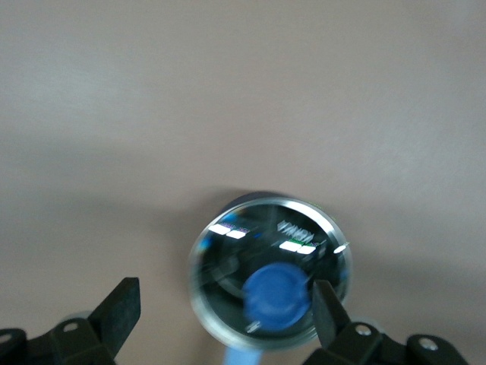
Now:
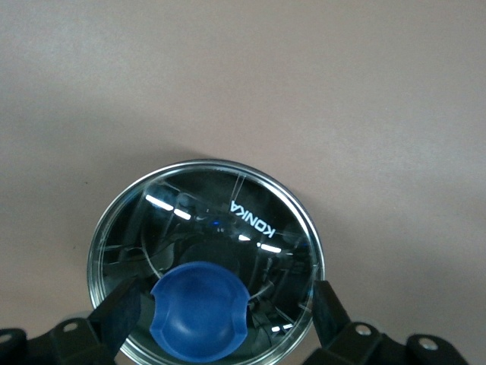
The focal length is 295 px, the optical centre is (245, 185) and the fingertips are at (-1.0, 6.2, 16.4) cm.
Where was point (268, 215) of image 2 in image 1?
[304, 228]
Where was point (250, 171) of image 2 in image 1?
[286, 200]
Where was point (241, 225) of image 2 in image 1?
[286, 238]
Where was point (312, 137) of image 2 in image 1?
[321, 162]
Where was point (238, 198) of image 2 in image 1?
[280, 220]
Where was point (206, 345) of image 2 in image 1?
[283, 319]
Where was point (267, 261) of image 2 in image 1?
[309, 257]
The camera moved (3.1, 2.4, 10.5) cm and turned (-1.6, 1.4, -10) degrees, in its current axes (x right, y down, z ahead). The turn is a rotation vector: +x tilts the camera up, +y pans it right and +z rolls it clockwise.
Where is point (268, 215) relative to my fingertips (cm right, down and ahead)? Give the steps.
Same point in image 1: (304, 228)
Lens distortion: small
Without the rotation = (304, 228) rotated by (1.6, -1.4, 10) degrees = (289, 228)
Parallax in x = 289 - 268 = 21 px
Pixels from centre = 289 - 245 = 44 px
Depth = (focal length · move right - pixels from centre · move ahead) / parallax = (295 · 3.1 - 44 · 10.5) / 21 = (914.5 - 462) / 21 = 452.5 / 21 = 21.5 cm
Right of the camera = (x - centre x) · depth / focal length = (268 - 245) · 21.5 / 295 = 1.7 cm
Down from the camera = (y - centre y) · depth / focal length = (215 - 185) · 21.5 / 295 = 2.2 cm
From the fingertips = (right, down, depth) - fingertips = (1.7, 2.2, 21.5) - (-1.0, 6.2, 16.4) = (2.7, -4.0, 5.1) cm
Is that point where the fingertips would close? no
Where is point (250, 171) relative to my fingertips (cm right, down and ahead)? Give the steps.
Same point in image 1: (286, 200)
Lens distortion: small
Without the rotation = (286, 200) rotated by (1.6, -1.4, 10) degrees = (276, 198)
Parallax in y = 198 - 171 = 27 px
Pixels from centre = 198 - 185 = 13 px
Depth = (focal length · move down - pixels from centre · move ahead) / parallax = (295 · 2.4 - 13 · 10.5) / 27 = (708 - 136.5) / 27 = 571.5 / 27 = 21.2 cm
Right of the camera = (x - centre x) · depth / focal length = (250 - 245) · 21.2 / 295 = 0.4 cm
Down from the camera = (y - centre y) · depth / focal length = (171 - 185) · 21.2 / 295 = -1.0 cm
From the fingertips = (right, down, depth) - fingertips = (0.4, -1.0, 21.2) - (-1.0, 6.2, 16.4) = (1.4, -7.2, 4.8) cm
Is that point where the fingertips would close? no
